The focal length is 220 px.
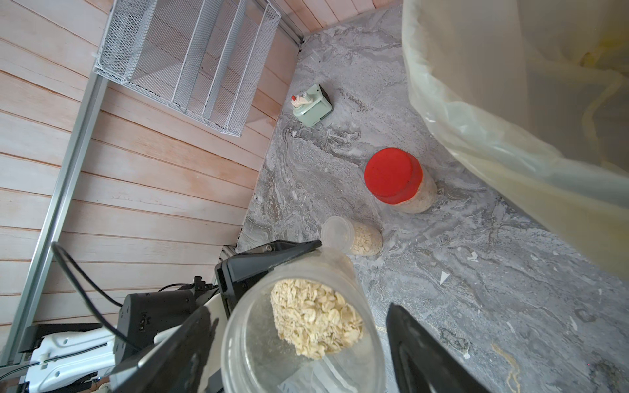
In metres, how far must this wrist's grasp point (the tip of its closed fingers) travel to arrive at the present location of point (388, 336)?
0.04

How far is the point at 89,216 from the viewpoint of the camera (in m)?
0.54

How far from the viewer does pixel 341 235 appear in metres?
0.34

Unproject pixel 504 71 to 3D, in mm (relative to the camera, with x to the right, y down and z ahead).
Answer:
(178, -100, 193)

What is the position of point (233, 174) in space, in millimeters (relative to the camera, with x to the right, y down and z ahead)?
(-232, -63, 747)

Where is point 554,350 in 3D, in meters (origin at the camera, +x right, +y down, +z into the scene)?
(0.289, 0.168, 0.252)

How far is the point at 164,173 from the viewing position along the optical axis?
0.61 meters

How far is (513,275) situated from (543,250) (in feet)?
0.14

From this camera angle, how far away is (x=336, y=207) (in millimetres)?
495

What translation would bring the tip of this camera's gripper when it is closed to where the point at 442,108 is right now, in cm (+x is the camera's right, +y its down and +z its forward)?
(7.2, -9.2, 1.9)

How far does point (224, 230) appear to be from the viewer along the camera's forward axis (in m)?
0.78

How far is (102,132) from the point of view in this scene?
508mm

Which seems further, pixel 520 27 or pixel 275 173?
pixel 275 173

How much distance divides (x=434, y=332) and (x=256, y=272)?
31.1 cm

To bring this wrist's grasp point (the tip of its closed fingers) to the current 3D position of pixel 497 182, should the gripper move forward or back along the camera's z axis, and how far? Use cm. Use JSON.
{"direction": "forward", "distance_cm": 3.0}

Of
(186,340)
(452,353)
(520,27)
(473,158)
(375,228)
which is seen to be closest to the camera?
(186,340)

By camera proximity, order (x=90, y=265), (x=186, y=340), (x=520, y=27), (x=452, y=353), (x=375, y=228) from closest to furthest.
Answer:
(x=186, y=340), (x=520, y=27), (x=452, y=353), (x=375, y=228), (x=90, y=265)

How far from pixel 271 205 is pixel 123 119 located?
412 mm

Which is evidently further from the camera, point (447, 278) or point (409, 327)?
point (447, 278)

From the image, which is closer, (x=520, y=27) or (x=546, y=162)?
(x=546, y=162)

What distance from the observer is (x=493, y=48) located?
0.18m

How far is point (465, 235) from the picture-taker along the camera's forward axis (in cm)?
32.7

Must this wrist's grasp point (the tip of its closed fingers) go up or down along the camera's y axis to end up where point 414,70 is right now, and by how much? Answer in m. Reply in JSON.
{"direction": "up", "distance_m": 0.118}

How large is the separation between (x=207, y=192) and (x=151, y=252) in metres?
0.23

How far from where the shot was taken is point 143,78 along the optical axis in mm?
507

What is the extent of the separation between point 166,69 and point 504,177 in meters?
0.67

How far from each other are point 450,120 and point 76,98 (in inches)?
26.22
